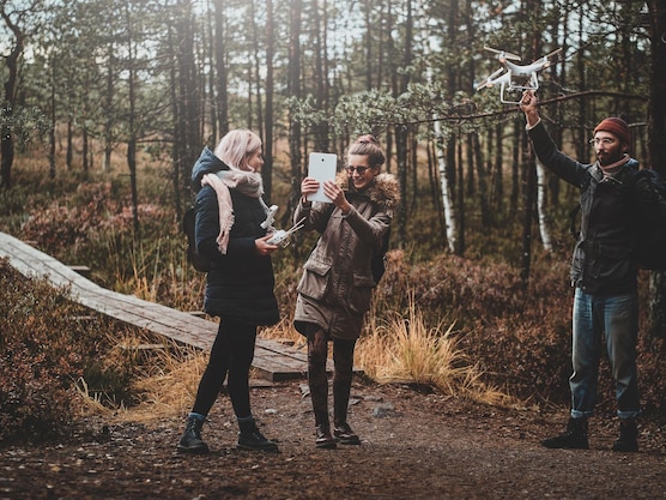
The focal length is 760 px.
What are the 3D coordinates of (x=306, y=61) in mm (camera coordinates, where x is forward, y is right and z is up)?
(30961, -1100, 7692)

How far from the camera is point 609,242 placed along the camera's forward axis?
5206 mm

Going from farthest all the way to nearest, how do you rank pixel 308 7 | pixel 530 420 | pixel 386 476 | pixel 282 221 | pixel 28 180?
1. pixel 308 7
2. pixel 282 221
3. pixel 28 180
4. pixel 530 420
5. pixel 386 476

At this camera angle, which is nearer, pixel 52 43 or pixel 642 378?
pixel 642 378

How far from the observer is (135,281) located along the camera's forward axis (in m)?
12.3

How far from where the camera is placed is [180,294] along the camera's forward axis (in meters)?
11.1

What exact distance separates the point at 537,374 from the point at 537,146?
3.40 m

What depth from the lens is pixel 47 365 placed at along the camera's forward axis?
7.02 metres

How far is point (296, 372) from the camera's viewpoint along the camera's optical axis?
7300 mm

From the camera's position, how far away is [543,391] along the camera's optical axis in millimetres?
7900

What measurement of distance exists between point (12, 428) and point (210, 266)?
1.73 meters

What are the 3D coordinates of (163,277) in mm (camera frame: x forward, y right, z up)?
(12300, -2744, -446)

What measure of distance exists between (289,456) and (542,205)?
53.4 feet

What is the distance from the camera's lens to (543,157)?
5.37 meters

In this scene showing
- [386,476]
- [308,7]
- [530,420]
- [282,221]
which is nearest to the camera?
[386,476]

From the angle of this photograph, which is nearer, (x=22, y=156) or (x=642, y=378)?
(x=642, y=378)

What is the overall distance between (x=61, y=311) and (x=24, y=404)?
11.7 feet

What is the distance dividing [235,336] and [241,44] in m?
25.2

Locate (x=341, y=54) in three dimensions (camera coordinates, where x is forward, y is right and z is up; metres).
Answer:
(30.23, 0.36, 7.80)

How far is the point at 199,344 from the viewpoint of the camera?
310 inches

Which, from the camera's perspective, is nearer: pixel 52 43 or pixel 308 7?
pixel 52 43

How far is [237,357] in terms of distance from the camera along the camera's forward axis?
4.83 m

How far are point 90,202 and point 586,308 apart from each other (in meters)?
15.4
